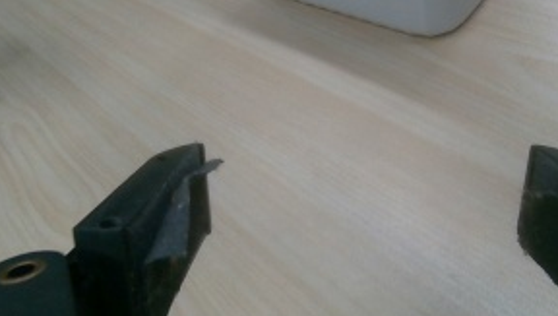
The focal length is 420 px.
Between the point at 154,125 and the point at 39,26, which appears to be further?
the point at 39,26

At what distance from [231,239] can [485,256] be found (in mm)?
103

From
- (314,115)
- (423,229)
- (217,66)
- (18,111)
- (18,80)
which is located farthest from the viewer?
(18,80)

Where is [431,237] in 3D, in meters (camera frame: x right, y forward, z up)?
(0.059, 0.159, -0.031)

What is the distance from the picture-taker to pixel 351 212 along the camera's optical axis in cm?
17.6

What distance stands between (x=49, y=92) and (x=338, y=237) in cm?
23.1

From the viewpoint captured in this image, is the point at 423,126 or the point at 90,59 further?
the point at 90,59

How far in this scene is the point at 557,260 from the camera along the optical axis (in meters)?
0.080

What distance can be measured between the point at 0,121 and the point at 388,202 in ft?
0.860

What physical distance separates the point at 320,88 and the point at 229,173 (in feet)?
0.215

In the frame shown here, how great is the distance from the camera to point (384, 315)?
0.149m

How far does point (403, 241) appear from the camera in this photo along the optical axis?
162mm

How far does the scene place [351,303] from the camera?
155mm

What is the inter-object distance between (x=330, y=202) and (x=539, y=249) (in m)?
0.101

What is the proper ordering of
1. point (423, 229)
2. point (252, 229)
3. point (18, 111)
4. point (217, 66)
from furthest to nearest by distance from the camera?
point (18, 111), point (217, 66), point (252, 229), point (423, 229)

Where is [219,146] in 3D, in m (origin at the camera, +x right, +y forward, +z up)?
(-0.029, 0.220, 0.006)

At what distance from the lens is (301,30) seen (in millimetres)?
255

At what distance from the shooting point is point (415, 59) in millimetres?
213

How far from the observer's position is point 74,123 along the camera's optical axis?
0.883ft

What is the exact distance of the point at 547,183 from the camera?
0.083 m

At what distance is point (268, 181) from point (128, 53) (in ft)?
0.530

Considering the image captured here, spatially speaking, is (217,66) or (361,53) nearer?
(361,53)

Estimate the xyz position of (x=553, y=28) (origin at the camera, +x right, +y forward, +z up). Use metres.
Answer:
(0.140, 0.197, 0.066)
